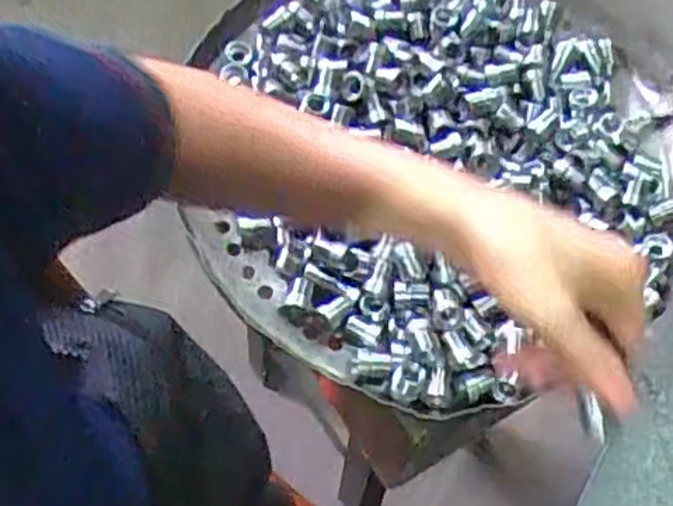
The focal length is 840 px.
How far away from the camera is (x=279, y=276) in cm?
57.0

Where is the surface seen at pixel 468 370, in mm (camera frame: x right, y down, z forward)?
(85, 75, 536)

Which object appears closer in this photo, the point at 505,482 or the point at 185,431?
the point at 185,431

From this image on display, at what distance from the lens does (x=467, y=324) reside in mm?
538

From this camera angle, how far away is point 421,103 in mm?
599

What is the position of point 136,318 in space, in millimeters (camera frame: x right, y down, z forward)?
(-127, 42, 533)

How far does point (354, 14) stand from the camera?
0.633m

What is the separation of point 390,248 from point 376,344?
64 millimetres

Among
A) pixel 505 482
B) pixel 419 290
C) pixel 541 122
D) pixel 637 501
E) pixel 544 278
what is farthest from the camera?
pixel 505 482

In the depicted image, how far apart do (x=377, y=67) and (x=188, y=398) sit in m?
0.271

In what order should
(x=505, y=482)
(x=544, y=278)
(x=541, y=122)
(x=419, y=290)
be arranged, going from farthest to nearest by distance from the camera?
(x=505, y=482) → (x=541, y=122) → (x=419, y=290) → (x=544, y=278)

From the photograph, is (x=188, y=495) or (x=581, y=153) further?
(x=581, y=153)

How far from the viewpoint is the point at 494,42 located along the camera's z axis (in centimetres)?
64.0

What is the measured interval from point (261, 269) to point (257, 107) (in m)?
0.181

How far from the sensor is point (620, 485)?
1.542 ft

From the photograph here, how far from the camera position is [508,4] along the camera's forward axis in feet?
2.185

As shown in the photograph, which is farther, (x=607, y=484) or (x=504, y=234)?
(x=607, y=484)

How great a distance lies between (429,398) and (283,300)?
116 millimetres

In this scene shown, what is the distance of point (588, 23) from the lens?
670 mm

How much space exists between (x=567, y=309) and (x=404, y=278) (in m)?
0.193

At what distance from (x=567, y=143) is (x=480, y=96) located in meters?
0.070

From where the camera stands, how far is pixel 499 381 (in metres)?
0.526

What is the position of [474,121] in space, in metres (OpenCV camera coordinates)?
(0.097, -0.093, 0.588)
